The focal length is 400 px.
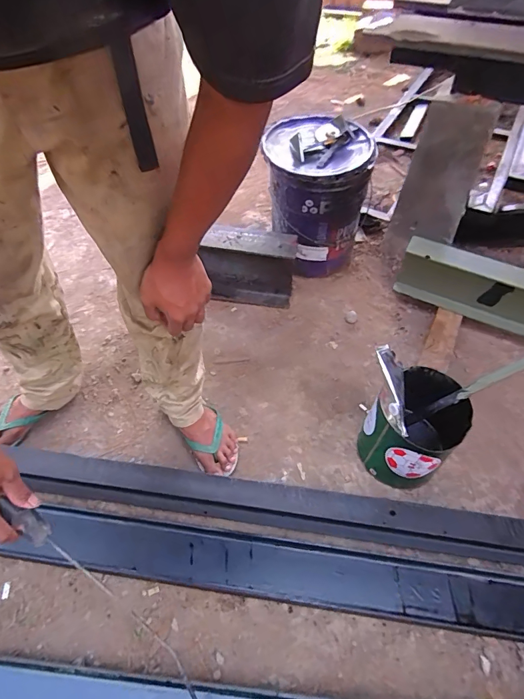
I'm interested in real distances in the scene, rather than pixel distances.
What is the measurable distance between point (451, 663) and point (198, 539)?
49.7 centimetres

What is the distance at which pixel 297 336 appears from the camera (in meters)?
1.172

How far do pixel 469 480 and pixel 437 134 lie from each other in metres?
0.918

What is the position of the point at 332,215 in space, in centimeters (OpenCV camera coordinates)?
(19.2, -36.7, 110.3)

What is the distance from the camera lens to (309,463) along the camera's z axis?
92.2cm

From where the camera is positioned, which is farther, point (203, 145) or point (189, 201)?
point (189, 201)

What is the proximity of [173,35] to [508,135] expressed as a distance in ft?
5.213

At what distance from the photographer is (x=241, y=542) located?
2.514ft

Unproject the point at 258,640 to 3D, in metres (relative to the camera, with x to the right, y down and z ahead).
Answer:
(-0.007, 0.517, 0.717)

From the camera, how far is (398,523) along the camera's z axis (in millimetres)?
729

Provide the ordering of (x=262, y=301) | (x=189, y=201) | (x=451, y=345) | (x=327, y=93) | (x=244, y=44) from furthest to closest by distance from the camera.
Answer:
(x=327, y=93)
(x=262, y=301)
(x=451, y=345)
(x=189, y=201)
(x=244, y=44)

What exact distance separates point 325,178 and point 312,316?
392 mm

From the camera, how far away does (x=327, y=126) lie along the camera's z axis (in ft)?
3.649

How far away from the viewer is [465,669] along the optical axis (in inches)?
27.74

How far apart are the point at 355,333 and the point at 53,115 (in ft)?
2.951

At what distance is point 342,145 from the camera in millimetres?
1084

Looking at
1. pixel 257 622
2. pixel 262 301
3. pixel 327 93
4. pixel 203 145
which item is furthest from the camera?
pixel 327 93

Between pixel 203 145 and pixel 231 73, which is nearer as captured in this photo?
pixel 231 73

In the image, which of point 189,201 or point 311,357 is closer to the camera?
point 189,201

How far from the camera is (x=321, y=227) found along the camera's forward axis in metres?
1.139

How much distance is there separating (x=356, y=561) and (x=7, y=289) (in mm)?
770

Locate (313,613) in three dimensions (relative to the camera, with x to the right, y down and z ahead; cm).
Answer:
(9.5, 48.6, 74.2)

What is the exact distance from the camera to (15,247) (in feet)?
1.941
